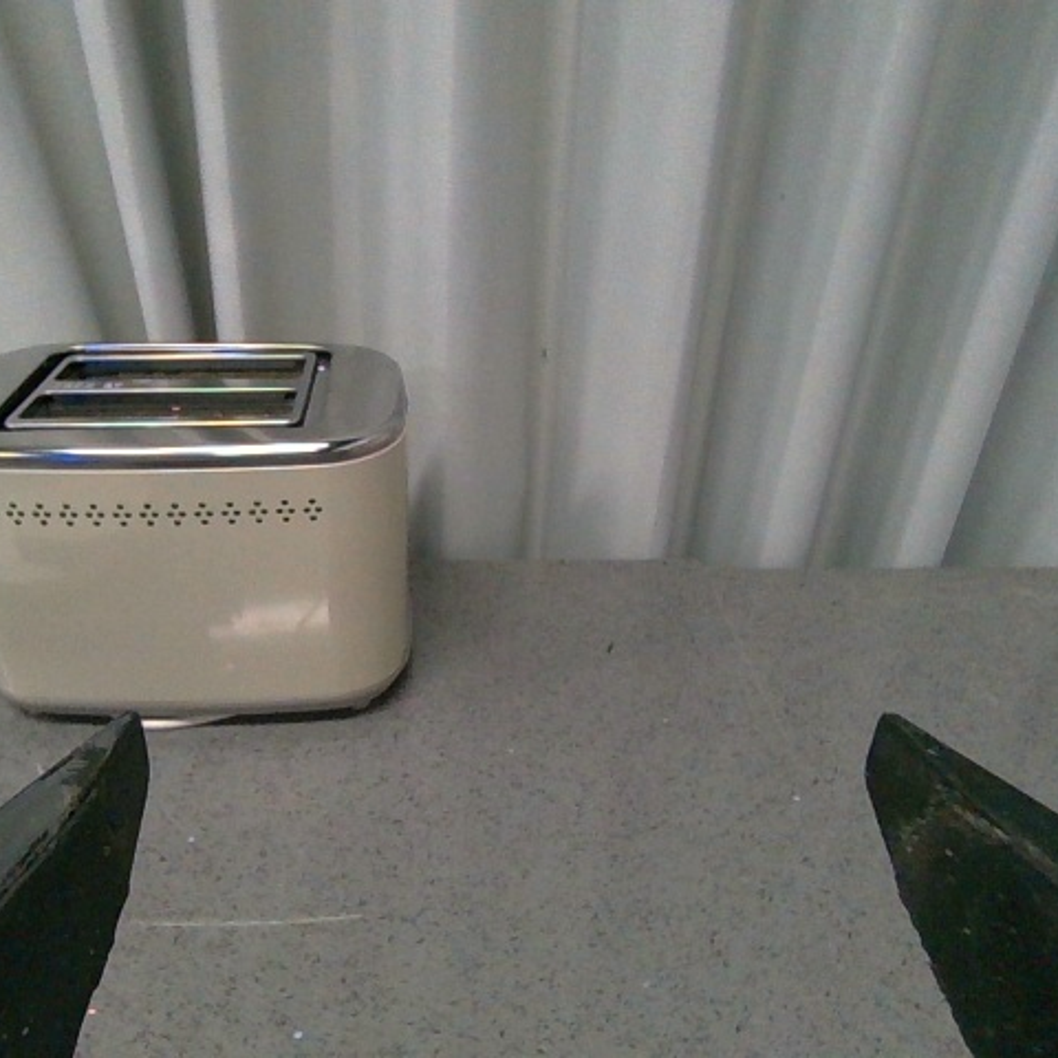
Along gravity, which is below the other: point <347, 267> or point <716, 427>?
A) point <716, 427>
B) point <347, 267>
A

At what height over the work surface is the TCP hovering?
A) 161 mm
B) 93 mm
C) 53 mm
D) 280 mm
D

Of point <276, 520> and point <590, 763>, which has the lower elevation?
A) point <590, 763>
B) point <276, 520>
A

